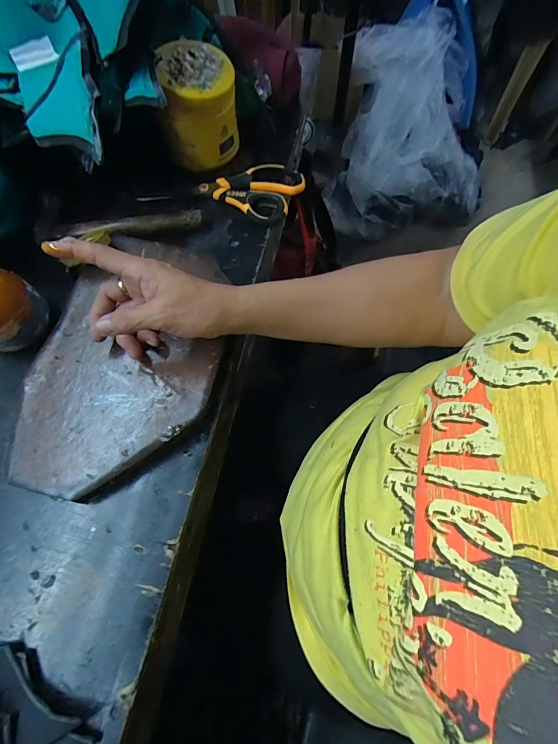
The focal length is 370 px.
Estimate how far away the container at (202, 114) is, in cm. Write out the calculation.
Edge pixels: (189, 39), (204, 171)
Actual size ≈ 16.0 cm
Apparent size = √((204 - 189)² + (171 - 39)²) = 133 px
Distance from the camera = focal length · actual size / apparent size = 370 · 16.0 / 133 = 44.5 cm
